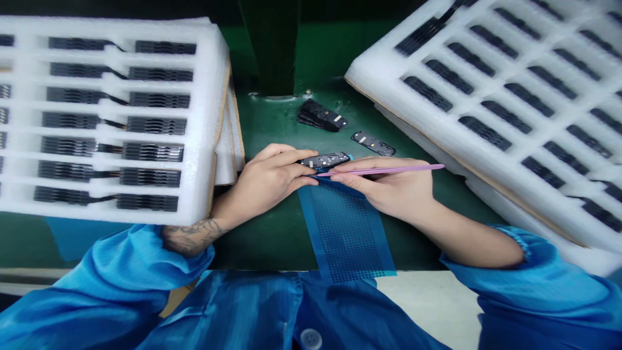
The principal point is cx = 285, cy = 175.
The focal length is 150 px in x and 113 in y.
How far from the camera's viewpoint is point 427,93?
0.572 ft

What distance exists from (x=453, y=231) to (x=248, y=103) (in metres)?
0.337

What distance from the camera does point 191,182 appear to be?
14.6cm

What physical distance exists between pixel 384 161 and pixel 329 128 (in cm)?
10.5

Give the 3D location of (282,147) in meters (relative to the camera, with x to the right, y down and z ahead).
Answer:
(-0.004, -0.050, 0.202)

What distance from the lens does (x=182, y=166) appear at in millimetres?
145

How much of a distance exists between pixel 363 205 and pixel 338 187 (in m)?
0.051

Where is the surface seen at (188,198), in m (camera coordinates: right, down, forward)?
(-0.092, 0.029, 0.146)

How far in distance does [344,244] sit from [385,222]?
0.076m

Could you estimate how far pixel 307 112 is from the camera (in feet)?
0.713

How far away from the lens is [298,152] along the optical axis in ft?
0.649

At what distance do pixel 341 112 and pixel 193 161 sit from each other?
0.725ft

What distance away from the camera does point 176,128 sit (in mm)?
152

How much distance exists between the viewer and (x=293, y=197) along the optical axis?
235 mm

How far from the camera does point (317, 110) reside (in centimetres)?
21.2

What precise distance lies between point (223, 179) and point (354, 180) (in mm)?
153

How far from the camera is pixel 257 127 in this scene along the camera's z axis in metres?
0.232

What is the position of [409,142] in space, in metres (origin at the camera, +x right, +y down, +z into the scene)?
(0.188, -0.066, 0.230)
